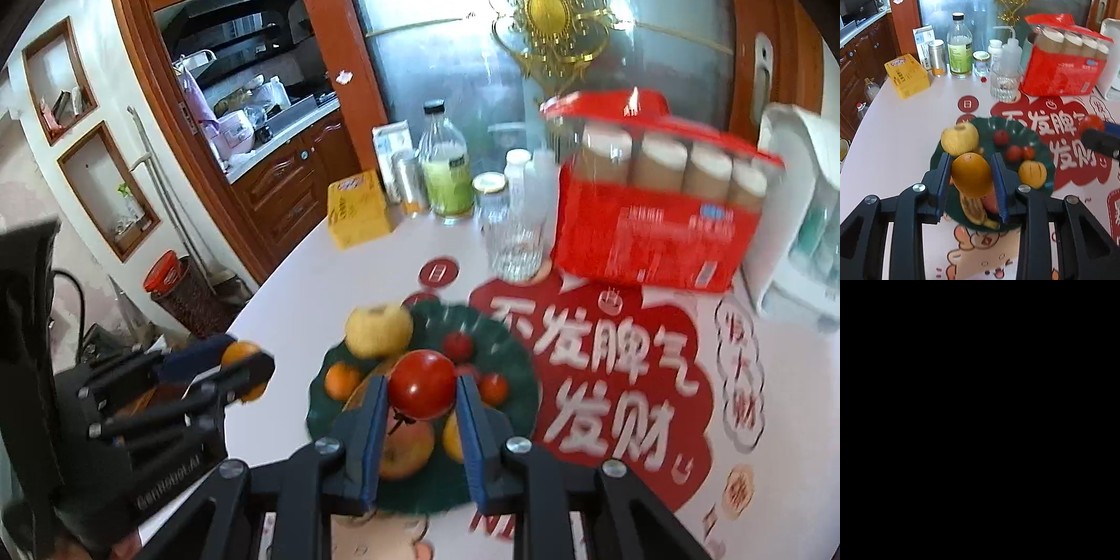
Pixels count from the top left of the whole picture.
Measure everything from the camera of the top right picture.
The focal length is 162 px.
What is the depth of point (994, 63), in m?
0.485
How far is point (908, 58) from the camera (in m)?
0.513
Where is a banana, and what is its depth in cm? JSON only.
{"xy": [974, 210], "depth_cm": 22.9}
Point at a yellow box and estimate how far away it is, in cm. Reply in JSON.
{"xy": [908, 76], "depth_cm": 44.1}
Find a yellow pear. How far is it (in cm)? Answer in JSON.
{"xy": [959, 139], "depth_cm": 28.3}
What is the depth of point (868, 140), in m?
0.357
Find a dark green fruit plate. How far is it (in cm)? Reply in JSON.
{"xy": [1041, 143], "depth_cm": 32.0}
